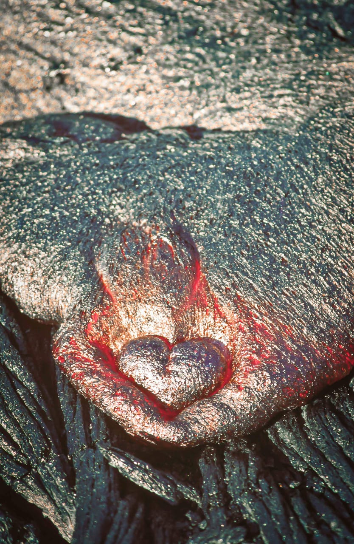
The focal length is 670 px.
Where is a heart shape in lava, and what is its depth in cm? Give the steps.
Pixel: (176, 368)
Edge pixels: (118, 363), (228, 372)
Size in pixels = √((228 − 118)² + (372 − 363)²) = 110 px
Real size ≈ 19.0 cm
Distance = focal length × real size / size in pixels = 670 × 19.0 / 110 = 115.7 cm
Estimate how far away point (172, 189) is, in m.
1.36
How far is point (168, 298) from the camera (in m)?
1.24
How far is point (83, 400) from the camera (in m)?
1.19
